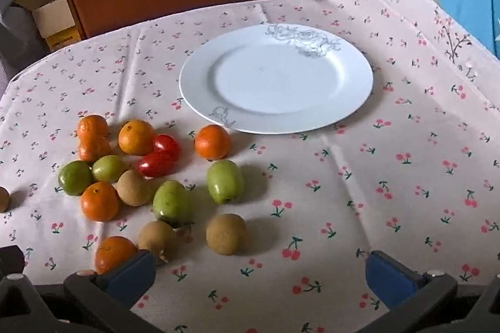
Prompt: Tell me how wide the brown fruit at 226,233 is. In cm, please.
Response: 2.7 centimeters

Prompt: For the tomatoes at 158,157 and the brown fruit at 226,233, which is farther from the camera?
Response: the tomatoes

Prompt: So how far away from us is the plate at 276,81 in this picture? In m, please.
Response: 0.326 meters

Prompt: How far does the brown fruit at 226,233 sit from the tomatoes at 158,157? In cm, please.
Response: 9.8 centimeters

